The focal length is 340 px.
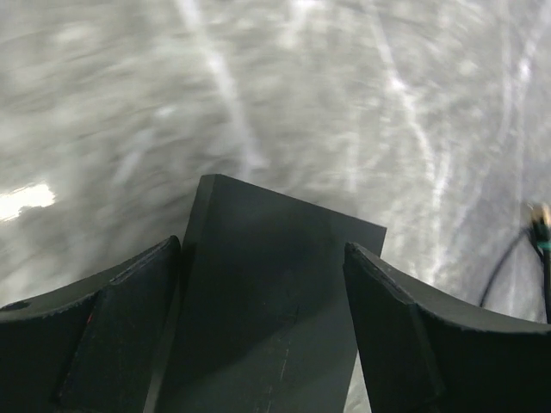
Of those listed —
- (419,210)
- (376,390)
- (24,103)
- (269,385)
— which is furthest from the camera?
(419,210)

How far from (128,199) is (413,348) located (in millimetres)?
123

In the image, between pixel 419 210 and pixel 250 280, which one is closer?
pixel 250 280

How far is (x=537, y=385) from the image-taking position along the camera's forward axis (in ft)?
0.15

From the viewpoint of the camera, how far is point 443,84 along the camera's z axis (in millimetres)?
235

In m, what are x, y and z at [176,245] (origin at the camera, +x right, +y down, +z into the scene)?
(-0.043, 0.016, 0.146)

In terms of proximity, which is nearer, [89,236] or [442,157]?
[89,236]

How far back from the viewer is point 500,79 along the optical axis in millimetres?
266

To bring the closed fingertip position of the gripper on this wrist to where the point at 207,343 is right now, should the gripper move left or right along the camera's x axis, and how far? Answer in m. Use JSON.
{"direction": "left", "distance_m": 0.021}

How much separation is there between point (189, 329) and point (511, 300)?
291 millimetres

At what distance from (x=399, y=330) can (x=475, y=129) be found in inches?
8.99

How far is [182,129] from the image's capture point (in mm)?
155

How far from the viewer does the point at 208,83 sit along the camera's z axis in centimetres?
15.9

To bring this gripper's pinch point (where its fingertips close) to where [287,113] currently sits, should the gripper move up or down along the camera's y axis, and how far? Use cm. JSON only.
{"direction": "up", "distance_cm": 6.9}

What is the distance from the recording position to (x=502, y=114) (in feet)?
0.88

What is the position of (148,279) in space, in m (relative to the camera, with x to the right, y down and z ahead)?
(-0.043, 0.024, 0.115)

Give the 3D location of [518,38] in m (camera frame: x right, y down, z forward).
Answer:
(0.201, -0.140, 0.275)

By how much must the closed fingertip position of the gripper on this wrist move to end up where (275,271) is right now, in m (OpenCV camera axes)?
(0.007, 0.010, 0.001)

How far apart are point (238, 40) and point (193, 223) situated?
0.09 meters

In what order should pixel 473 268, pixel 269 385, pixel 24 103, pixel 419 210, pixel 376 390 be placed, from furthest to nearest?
pixel 473 268, pixel 419 210, pixel 269 385, pixel 24 103, pixel 376 390

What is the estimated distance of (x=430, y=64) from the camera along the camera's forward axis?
228 mm

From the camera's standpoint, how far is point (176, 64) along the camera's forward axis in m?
0.15

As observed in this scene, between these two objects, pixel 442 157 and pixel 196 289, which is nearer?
pixel 196 289

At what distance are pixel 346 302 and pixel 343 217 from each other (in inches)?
1.75

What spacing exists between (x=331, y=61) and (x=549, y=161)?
0.834 feet

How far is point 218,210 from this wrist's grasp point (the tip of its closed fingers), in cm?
2.7

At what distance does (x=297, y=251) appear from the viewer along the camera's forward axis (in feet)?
0.51
